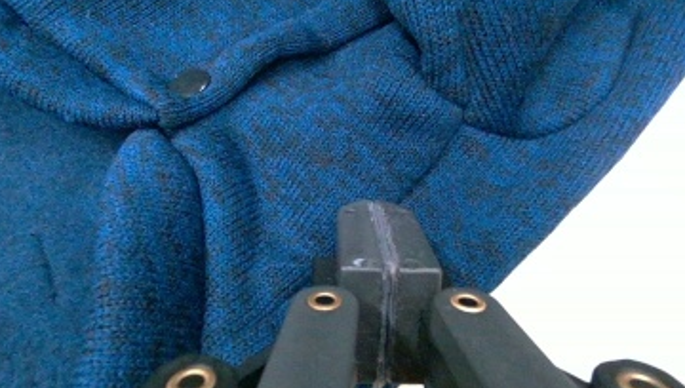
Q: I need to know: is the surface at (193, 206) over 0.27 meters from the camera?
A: Nope.
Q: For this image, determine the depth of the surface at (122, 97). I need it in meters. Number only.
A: 0.139
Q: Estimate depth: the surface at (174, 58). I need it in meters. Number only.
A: 0.148
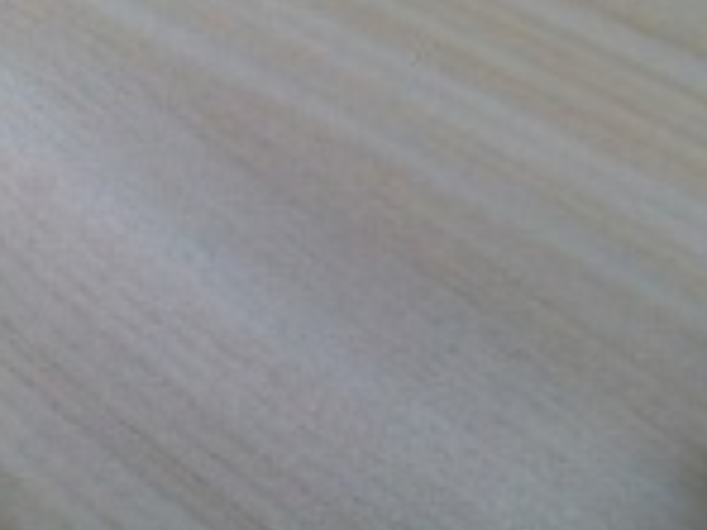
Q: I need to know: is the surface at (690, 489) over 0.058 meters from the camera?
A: Yep.
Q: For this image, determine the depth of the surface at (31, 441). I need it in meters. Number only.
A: 0.100
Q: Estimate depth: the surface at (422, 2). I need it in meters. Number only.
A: 0.134
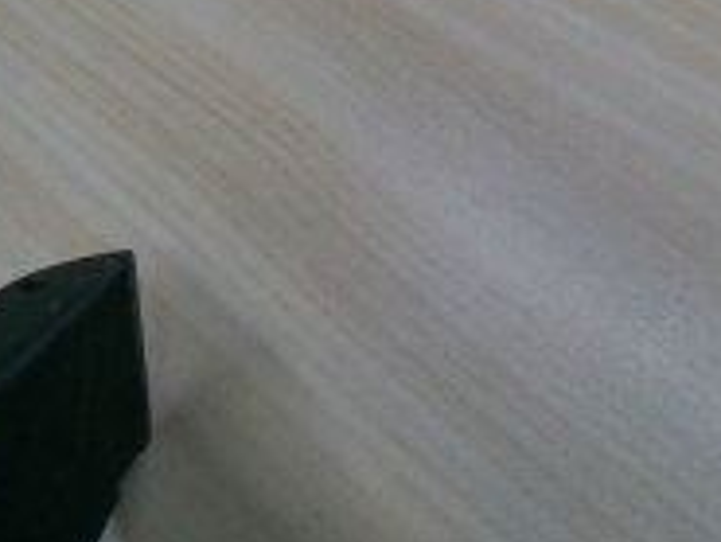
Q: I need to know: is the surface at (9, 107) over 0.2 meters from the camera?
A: Nope.
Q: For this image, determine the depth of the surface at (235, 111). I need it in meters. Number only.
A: 0.121
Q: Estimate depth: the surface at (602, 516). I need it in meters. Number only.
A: 0.094
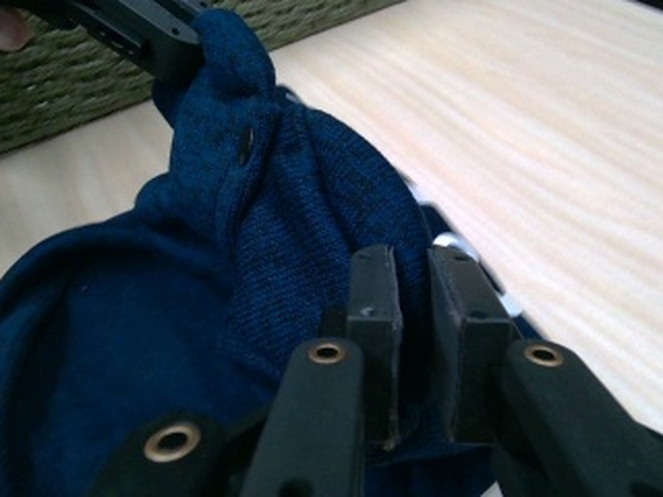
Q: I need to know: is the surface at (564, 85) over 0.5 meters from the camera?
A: Nope.
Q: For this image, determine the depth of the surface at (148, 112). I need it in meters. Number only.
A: 0.321
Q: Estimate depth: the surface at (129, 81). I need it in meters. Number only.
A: 0.316
